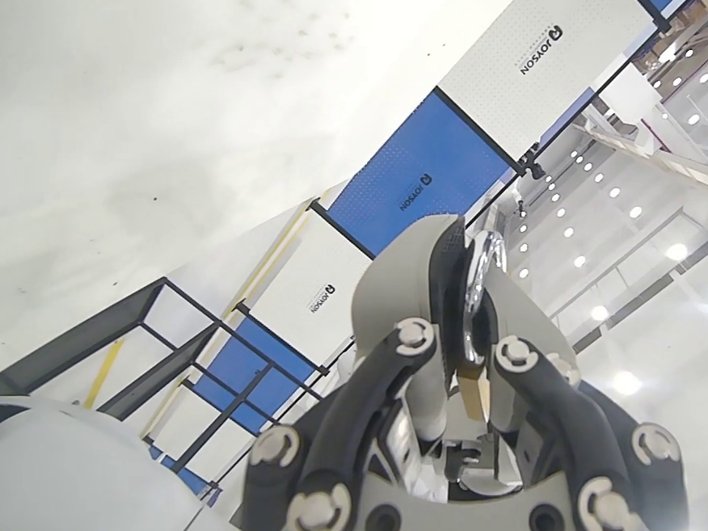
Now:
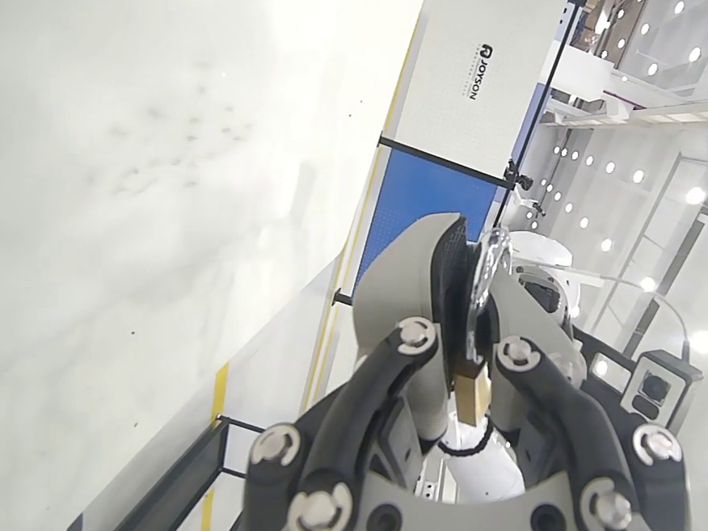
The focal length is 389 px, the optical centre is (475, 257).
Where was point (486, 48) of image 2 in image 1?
[557, 29]
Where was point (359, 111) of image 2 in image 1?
[436, 54]
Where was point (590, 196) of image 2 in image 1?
[584, 211]
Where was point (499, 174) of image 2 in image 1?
[516, 156]
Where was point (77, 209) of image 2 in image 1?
[172, 68]
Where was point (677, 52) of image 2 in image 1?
out of view
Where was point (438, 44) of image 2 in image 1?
[513, 4]
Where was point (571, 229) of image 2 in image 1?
[554, 233]
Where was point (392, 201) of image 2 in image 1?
[406, 139]
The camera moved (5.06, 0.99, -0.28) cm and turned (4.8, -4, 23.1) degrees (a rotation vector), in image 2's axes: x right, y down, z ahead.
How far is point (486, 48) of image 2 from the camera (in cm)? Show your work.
In image 1: (557, 29)
Lens distortion: small
With the camera's turn undone = (557, 29) rotated by (-4.8, 4, -23.1) degrees = (494, 50)
Parallax in x = 494 - 486 = 8 px, too small to triangulate
Estimated depth ≈ 296.0 cm
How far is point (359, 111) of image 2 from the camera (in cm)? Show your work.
In image 1: (436, 54)
Lens distortion: small
With the camera's turn undone = (436, 54) rotated by (-4.8, 4, -23.1) degrees = (397, 119)
Parallax in x = 397 - 359 = 38 px
Pixels from centre = 397 - 475 = -78 px
Depth = (focal length * move right - pixels from centre * move ahead) / parallax = (389 * 5.06 - (-78) * (-0.28)) / 38 = (1968.34 - 21.84) / 38 = 1946.5 / 38 = 51.2 cm
